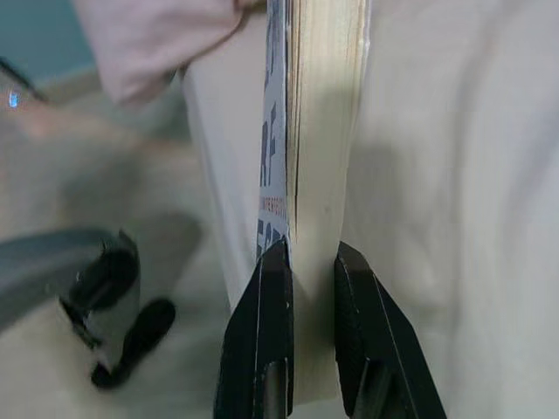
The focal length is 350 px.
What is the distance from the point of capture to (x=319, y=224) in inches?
3.23

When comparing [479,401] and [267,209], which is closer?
[267,209]

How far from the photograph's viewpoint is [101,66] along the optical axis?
301 mm

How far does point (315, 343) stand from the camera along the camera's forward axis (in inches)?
3.44

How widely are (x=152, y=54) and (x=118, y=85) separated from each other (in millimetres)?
43

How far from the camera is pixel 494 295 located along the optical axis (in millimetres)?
200

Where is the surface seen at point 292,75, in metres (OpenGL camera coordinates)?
(0.003, 0.029, -0.080)

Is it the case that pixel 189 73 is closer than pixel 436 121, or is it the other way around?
pixel 436 121

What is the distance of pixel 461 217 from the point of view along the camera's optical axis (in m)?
0.217

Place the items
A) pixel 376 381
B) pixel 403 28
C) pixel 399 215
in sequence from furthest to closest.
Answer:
pixel 403 28
pixel 399 215
pixel 376 381

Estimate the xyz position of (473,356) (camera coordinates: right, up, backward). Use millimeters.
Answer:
(105, -81, -192)

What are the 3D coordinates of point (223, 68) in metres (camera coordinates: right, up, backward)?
(-0.046, 0.113, -0.292)

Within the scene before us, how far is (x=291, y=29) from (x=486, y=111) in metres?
0.211

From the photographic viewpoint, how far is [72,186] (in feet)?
2.842

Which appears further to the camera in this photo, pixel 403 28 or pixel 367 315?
pixel 403 28

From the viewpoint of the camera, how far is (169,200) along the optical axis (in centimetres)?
84.3

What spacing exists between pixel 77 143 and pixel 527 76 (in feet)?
3.072

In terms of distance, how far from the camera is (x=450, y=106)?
0.797 ft

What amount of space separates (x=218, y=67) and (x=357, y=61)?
0.775 ft

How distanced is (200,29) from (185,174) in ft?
1.949

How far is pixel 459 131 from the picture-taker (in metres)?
0.236

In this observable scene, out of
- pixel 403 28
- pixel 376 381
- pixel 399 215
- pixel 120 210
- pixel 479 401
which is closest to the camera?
pixel 376 381

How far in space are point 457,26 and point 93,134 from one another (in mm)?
861
